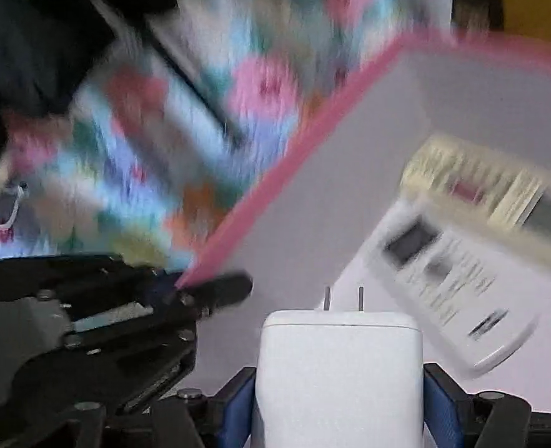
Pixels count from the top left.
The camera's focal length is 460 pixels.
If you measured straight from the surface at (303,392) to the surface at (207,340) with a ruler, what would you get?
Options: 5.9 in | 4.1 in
5.9 in
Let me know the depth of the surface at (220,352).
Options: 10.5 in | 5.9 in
10.5 in
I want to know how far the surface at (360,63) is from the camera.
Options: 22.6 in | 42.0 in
42.0 in
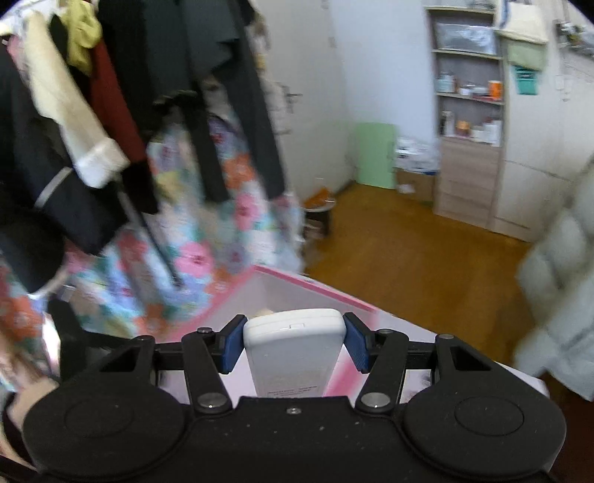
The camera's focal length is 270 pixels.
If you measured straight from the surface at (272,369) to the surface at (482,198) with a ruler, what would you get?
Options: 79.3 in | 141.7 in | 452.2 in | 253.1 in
79.3 in
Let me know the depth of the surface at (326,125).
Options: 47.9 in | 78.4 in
78.4 in
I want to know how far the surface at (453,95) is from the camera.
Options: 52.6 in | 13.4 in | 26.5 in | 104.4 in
52.6 in
